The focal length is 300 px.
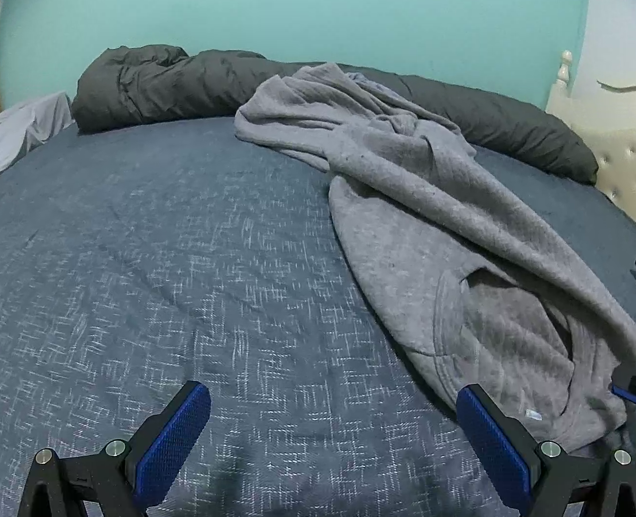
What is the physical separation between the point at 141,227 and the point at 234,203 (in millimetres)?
110

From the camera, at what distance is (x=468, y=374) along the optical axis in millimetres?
170

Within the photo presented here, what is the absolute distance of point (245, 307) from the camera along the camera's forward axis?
21.7 centimetres

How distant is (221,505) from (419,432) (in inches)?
4.97

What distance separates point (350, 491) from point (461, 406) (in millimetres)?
85

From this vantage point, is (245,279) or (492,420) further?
(245,279)

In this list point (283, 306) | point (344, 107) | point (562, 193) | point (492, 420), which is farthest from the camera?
point (562, 193)

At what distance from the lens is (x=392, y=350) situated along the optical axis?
203 mm

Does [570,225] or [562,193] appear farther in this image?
[562,193]

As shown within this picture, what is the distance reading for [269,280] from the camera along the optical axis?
241 millimetres

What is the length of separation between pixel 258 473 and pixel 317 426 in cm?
4.6

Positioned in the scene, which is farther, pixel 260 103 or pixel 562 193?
pixel 562 193

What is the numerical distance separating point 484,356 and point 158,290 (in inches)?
9.88

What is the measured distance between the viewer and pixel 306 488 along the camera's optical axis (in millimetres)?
127

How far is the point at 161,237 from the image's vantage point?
27.3cm

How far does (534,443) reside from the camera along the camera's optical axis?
0.058 metres

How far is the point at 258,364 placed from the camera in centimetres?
18.3

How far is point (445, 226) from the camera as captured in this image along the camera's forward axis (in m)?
0.268

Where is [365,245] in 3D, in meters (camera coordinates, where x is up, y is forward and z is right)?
(0.012, 0.254, 0.040)

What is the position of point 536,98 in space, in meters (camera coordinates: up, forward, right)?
(0.756, 0.935, 0.945)

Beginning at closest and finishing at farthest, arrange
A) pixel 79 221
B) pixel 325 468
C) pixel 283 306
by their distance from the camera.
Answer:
pixel 325 468
pixel 283 306
pixel 79 221

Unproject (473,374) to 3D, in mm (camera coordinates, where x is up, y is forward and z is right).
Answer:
(-75, 171, 104)

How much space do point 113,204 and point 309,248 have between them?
0.269m
